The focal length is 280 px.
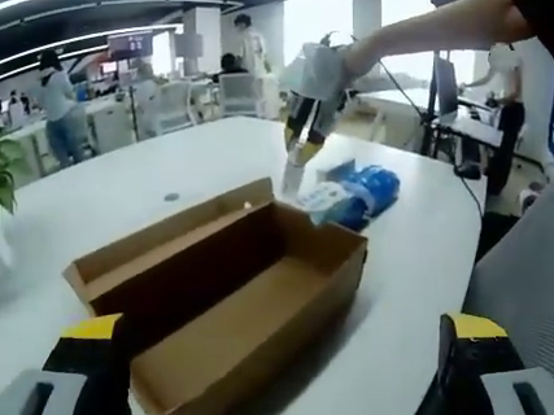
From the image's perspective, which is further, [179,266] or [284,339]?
[179,266]

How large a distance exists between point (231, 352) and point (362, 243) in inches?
7.66

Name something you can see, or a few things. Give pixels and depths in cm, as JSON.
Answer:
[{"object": "white table", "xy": [113, 179], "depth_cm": 70.0}, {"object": "open shoe box", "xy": [230, 309], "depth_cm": 33.4}, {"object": "blue wipes pack", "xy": [352, 197], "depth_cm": 46.4}]

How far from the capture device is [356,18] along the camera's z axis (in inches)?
167.17

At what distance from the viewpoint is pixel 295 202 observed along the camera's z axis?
450 mm

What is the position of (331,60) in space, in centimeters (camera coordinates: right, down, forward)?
(7.0, -18.8, 31.2)

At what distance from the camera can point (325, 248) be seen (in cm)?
36.5

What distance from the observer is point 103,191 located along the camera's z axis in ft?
2.093

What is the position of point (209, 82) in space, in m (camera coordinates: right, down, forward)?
(-1.023, -1.885, 3.771)

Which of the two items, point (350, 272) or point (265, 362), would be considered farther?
point (350, 272)

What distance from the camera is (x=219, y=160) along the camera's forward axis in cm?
80.0

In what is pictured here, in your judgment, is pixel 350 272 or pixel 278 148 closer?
pixel 350 272

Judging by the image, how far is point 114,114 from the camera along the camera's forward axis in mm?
2555

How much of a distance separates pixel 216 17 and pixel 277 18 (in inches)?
58.68

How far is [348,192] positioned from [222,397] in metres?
0.388

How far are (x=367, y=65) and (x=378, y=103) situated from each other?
2109 mm

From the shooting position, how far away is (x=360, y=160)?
79.5cm

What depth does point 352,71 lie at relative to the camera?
0.349 m
